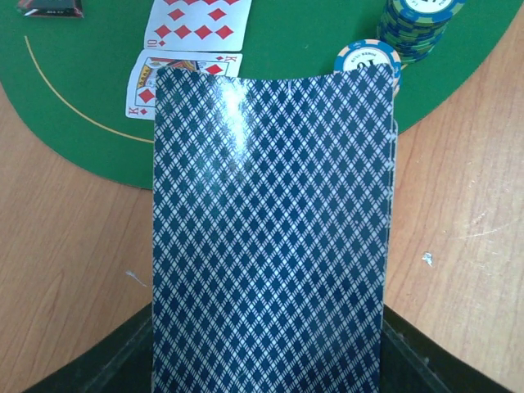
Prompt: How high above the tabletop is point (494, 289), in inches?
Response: 0.0

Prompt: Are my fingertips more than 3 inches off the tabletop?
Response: Yes.

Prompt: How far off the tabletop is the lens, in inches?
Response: 8.1

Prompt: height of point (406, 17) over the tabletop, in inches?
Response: 1.6

